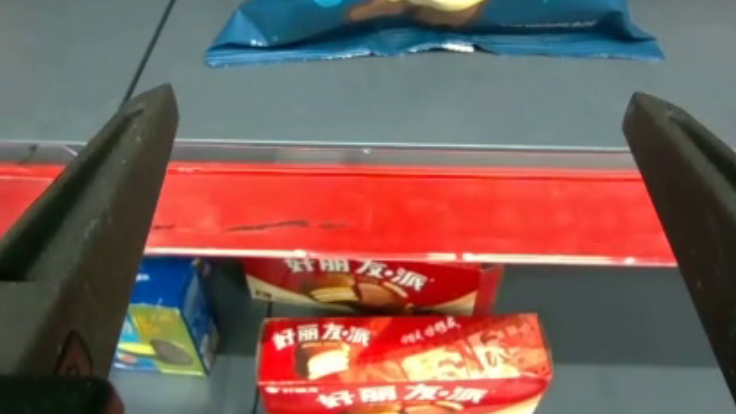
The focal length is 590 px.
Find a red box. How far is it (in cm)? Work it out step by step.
Position in the image: (359, 373)
Edge pixels: (259, 376), (550, 371)
Apparent size = √((550 - 259)² + (376 - 371)²) = 291 px
Real size ≈ 23.7 cm
Distance from the camera = focal length × real size / apparent size = 590 × 23.7 / 291 = 48.1 cm
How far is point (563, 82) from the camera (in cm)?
26.6
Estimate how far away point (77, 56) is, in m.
0.286
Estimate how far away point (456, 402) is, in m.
0.484
